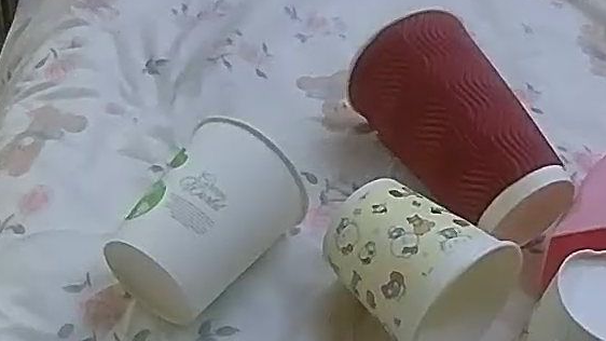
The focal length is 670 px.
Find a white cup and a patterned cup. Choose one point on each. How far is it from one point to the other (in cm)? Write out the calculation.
White cup: at (231, 192), depth ≈ 29.2 cm
Patterned cup: at (435, 280), depth ≈ 25.9 cm
Gap in the image plane ≈ 9.2 cm
Depth gap = 29.2 - 25.9 = 3.3 cm
Total distance = sqrt(gap in the image plane^2 + depth gap^2) = sqrt(9.2^2 + 3.3^2) = 9.8 cm
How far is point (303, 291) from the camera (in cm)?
32.2
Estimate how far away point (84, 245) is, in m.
0.317
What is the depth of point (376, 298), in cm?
28.1
